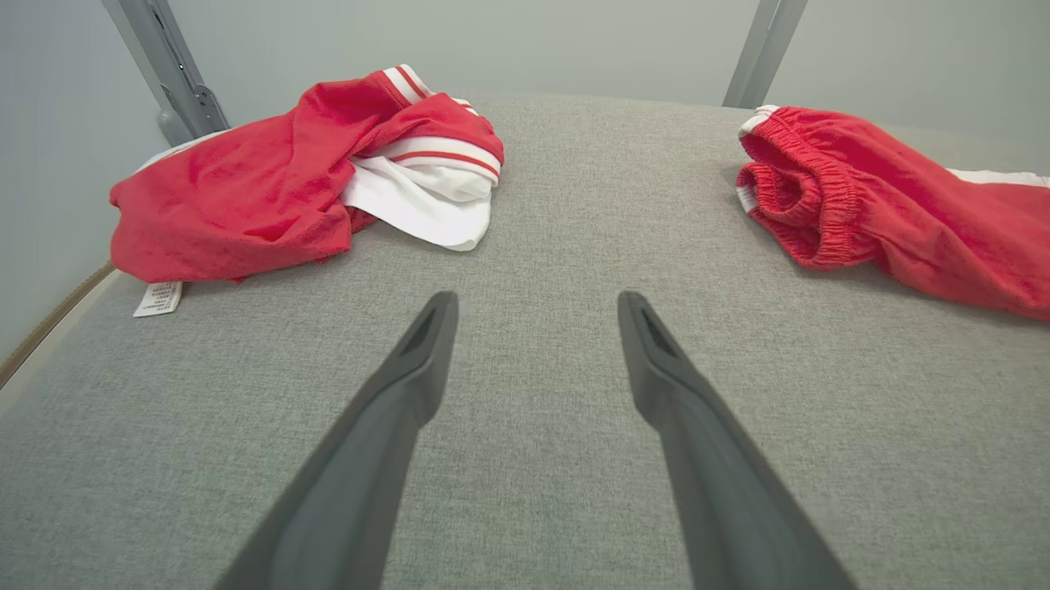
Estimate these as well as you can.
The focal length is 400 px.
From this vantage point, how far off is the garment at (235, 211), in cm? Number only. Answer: 23.4
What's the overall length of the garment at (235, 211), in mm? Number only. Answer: 239
